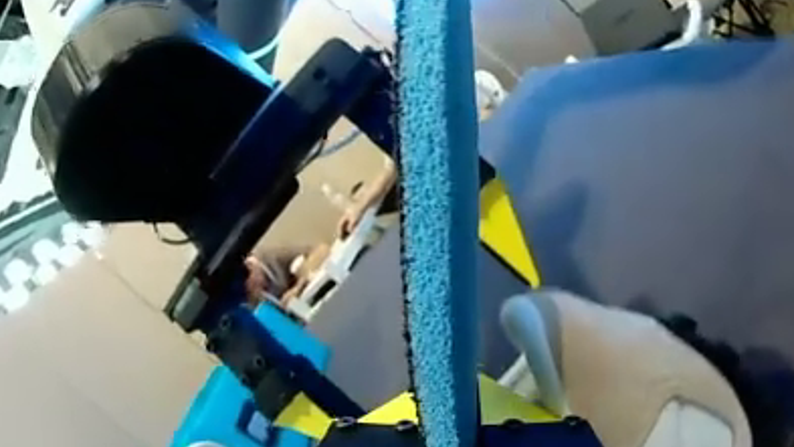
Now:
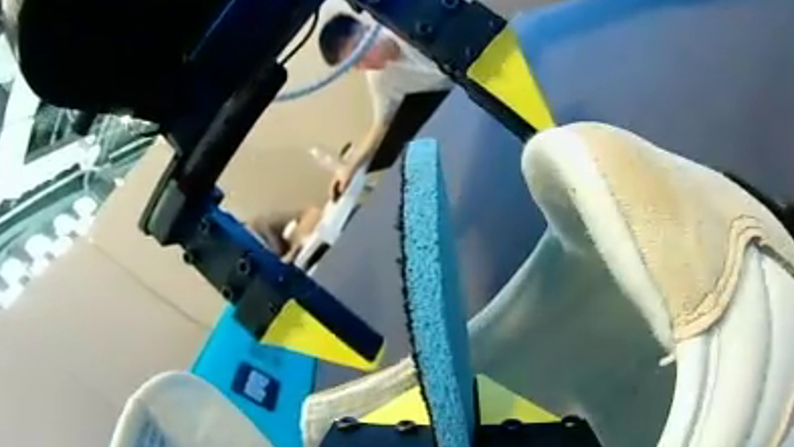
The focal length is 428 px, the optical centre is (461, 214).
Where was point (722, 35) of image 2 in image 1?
[720, 123]
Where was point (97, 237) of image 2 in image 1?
[107, 255]
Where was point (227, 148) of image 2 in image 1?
[244, 250]
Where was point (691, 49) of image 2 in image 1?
[690, 136]
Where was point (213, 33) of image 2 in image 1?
[231, 153]
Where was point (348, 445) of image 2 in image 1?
on the gripper
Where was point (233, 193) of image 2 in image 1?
hidden
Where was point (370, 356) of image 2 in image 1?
hidden
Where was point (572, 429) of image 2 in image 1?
on the gripper
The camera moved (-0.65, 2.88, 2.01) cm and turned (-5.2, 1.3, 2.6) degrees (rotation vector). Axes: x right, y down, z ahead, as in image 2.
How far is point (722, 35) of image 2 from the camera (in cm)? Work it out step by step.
Same point in image 1: (720, 123)
Lens distortion: too large to triangulate
Depth ≈ 24.8 cm
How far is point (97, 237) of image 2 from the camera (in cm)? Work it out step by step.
Same point in image 1: (107, 255)
Lens distortion: too large to triangulate
Depth ≈ 177.0 cm
